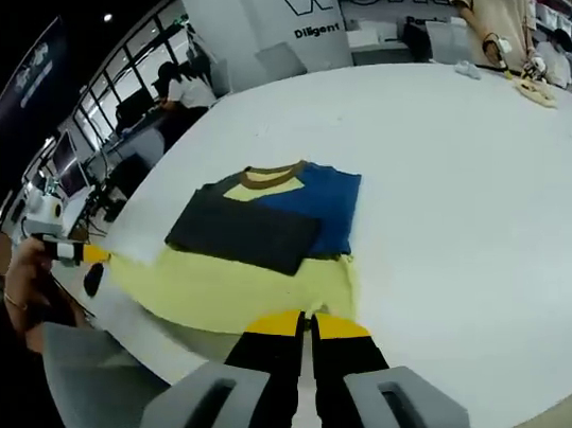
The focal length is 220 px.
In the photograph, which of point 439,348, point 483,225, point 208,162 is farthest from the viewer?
point 208,162

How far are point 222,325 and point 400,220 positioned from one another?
25.8 centimetres

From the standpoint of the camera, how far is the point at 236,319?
23.4cm

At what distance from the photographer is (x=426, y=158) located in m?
0.326

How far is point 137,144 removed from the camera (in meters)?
1.992

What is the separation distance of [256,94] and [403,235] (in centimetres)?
93.5

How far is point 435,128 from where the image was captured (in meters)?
0.370

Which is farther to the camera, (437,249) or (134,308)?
(134,308)

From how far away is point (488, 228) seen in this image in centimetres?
20.5

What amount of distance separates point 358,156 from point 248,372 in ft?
1.284

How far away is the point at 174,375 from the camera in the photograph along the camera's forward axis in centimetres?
22.1

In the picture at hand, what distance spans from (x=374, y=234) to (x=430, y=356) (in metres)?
0.168

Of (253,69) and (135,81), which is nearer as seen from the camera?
(253,69)

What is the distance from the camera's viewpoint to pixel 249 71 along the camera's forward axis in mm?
1718

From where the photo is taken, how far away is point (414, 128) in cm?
39.0

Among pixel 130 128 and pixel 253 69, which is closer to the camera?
pixel 253 69

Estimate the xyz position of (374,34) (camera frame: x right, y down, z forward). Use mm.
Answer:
(730, -1572, 1367)

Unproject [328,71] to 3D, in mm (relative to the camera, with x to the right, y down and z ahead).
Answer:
(185, -660, 870)

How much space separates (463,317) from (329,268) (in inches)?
6.74

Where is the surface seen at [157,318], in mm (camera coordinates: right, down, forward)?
(-213, 170, 295)

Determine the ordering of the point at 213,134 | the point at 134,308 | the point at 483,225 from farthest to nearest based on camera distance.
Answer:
the point at 213,134 → the point at 134,308 → the point at 483,225

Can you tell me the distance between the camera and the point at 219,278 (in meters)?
0.305

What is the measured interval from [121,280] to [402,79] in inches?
36.33
